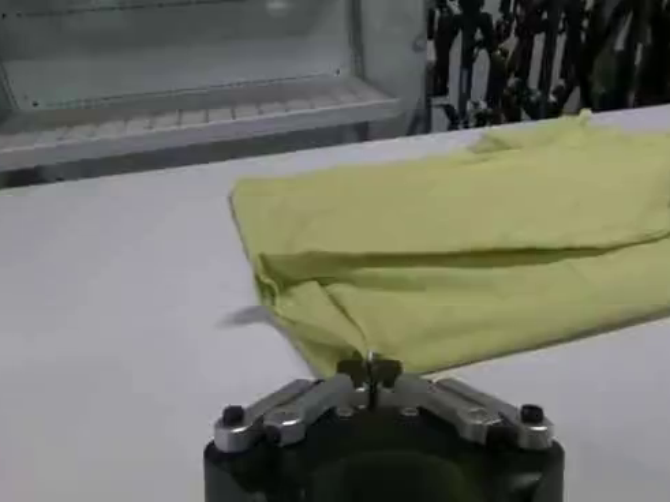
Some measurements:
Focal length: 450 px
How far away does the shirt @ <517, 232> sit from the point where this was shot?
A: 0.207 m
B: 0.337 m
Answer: B
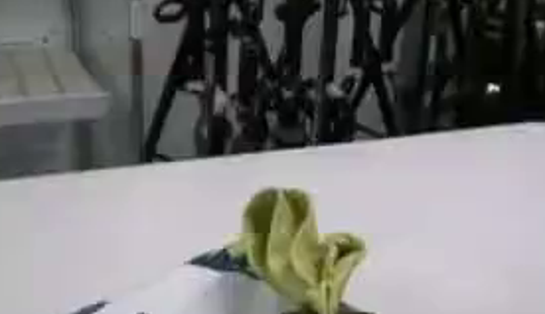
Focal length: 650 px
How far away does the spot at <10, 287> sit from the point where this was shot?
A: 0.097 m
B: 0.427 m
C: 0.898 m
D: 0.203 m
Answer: B
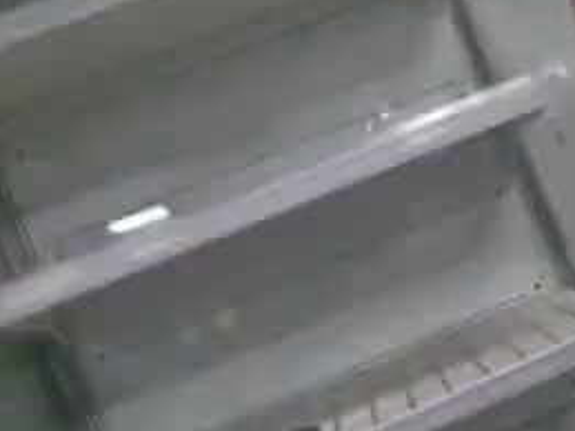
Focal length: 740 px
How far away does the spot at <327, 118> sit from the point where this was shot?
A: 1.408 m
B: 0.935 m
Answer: A
